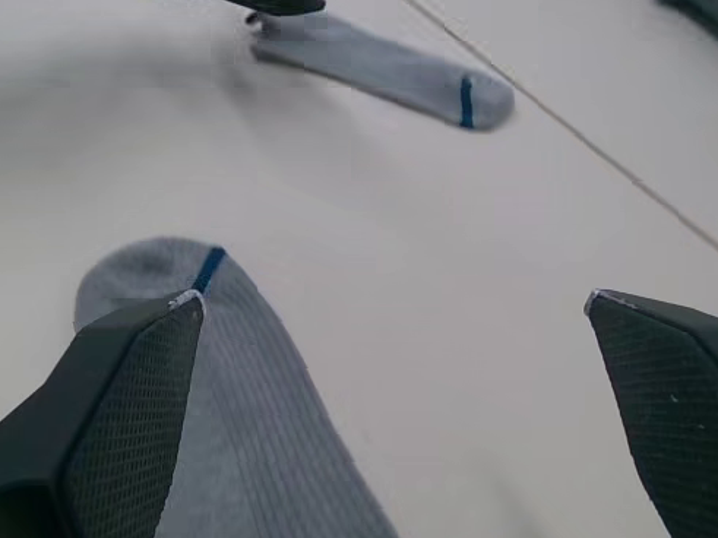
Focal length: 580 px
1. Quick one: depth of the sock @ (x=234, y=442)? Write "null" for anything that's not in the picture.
about 195 millimetres
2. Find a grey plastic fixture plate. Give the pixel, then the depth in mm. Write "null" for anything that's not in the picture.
null
